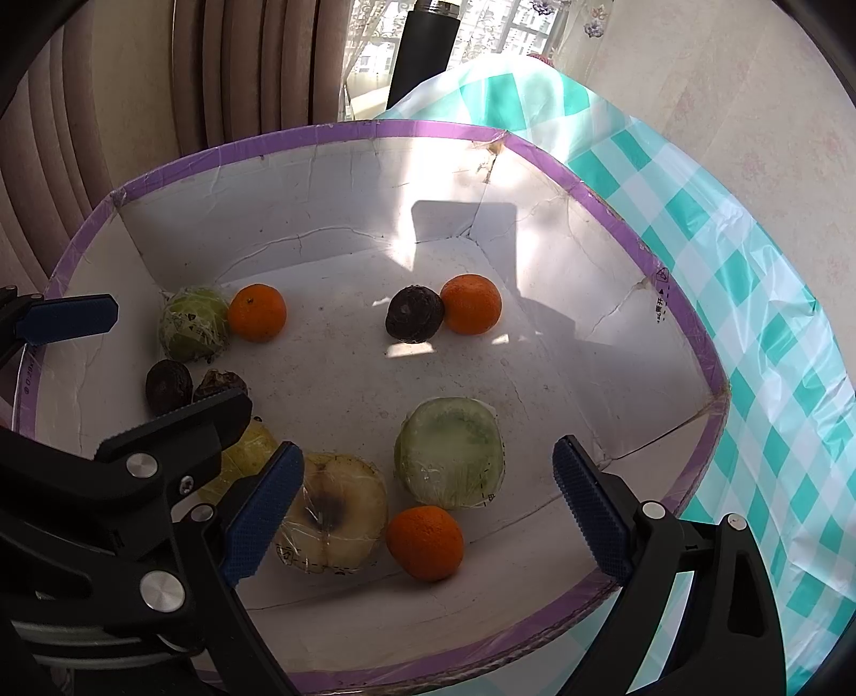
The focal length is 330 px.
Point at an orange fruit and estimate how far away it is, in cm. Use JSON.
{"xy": [471, 298], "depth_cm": 21.8}
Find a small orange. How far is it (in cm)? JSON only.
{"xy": [257, 310], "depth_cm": 19.1}
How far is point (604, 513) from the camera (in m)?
0.070
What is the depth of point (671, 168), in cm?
31.0
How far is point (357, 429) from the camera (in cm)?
19.5
